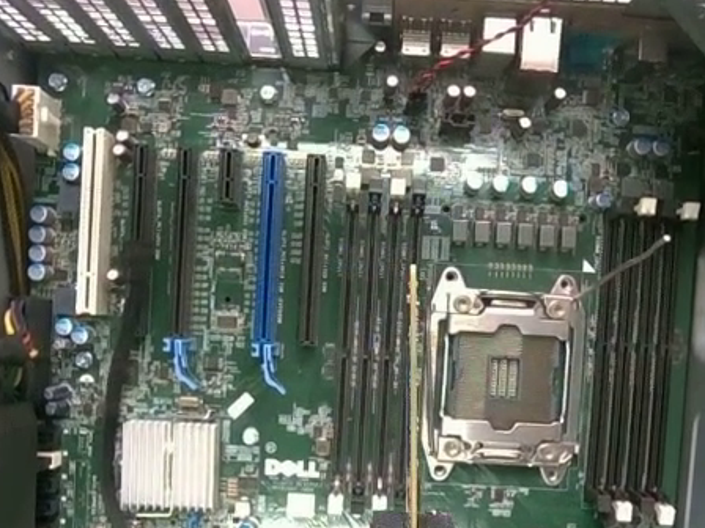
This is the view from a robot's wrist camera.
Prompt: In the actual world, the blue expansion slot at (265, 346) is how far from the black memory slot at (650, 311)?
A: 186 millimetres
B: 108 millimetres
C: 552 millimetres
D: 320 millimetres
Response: A: 186 millimetres

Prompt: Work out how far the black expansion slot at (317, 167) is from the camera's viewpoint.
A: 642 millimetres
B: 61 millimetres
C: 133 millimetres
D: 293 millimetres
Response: D: 293 millimetres

